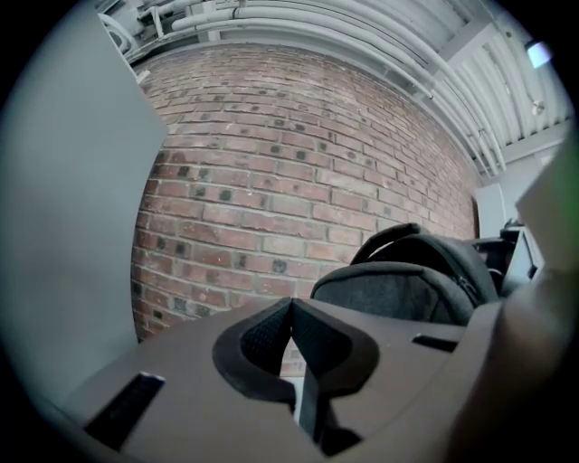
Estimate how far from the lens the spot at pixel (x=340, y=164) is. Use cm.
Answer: 42.6 cm
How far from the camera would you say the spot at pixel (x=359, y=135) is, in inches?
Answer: 17.9 in
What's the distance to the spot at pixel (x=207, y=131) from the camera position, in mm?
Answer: 368 mm
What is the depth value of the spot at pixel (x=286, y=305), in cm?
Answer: 9.4 cm
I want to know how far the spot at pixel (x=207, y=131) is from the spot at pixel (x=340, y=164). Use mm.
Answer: 476 mm
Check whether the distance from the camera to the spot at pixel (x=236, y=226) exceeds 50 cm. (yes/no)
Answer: no
